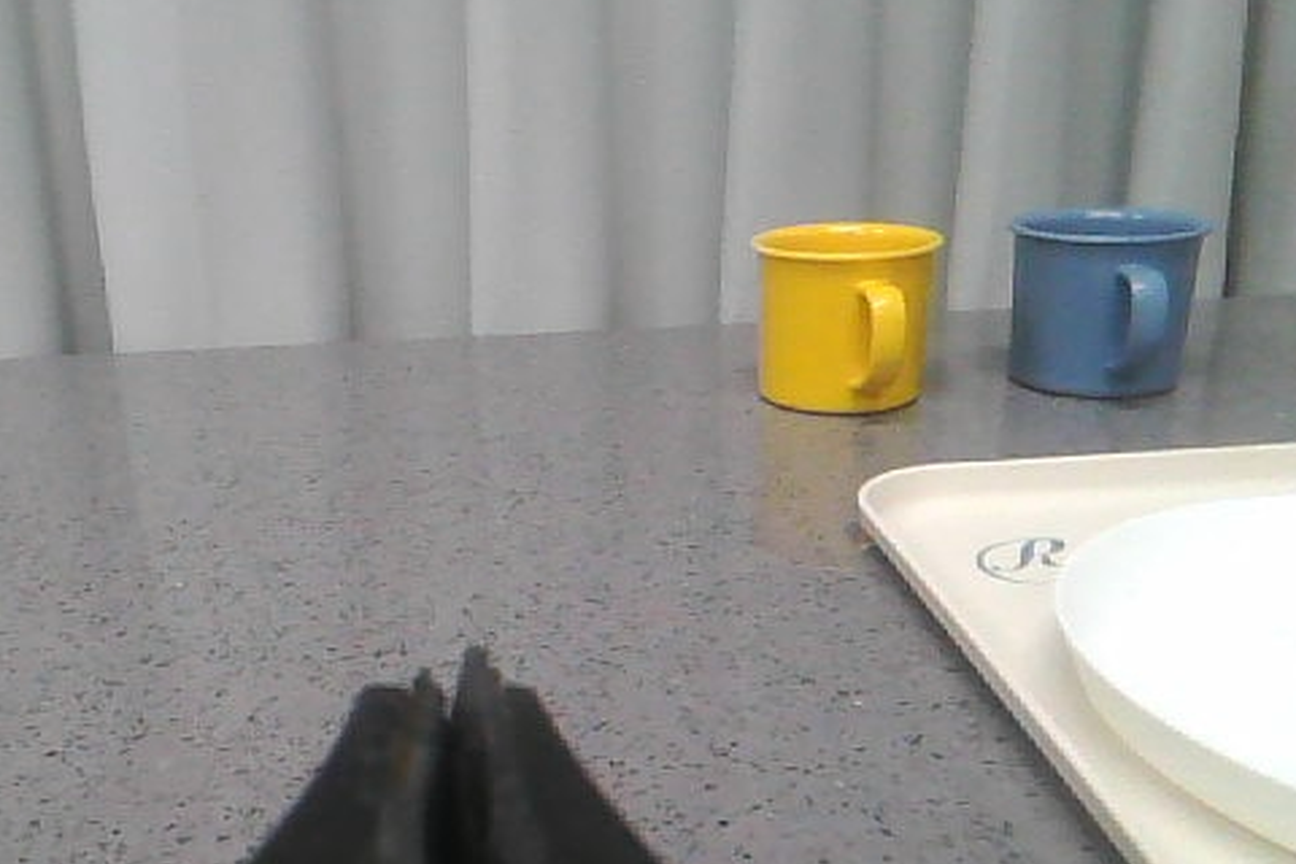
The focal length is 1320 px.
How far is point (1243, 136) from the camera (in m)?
0.677
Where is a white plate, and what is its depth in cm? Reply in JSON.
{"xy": [1186, 606], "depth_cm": 35.6}
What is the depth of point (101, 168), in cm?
69.4
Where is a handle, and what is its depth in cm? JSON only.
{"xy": [886, 311], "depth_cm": 50.8}
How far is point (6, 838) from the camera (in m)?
0.293
